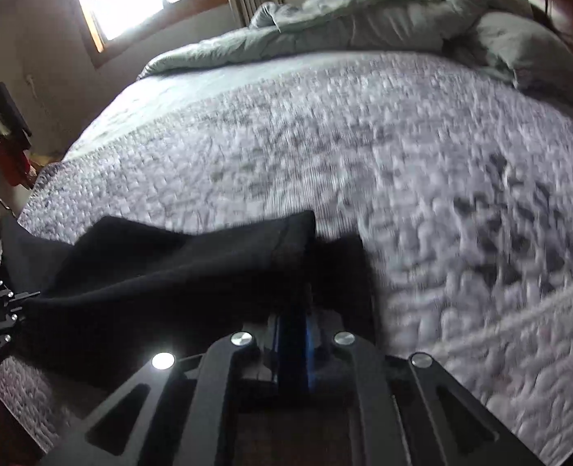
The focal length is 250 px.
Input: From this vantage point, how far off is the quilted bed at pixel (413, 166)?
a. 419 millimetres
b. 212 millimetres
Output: b. 212 millimetres
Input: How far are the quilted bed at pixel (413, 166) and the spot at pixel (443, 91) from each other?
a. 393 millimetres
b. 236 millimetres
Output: b. 236 millimetres
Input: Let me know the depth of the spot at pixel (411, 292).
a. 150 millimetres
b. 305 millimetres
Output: a. 150 millimetres
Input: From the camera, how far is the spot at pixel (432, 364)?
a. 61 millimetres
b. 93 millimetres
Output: a. 61 millimetres
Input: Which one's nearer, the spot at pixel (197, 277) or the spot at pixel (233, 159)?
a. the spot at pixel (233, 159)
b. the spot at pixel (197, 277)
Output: b. the spot at pixel (197, 277)
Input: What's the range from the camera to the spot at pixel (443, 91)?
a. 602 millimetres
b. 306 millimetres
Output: b. 306 millimetres
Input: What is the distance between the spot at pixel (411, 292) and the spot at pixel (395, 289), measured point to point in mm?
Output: 11 millimetres.
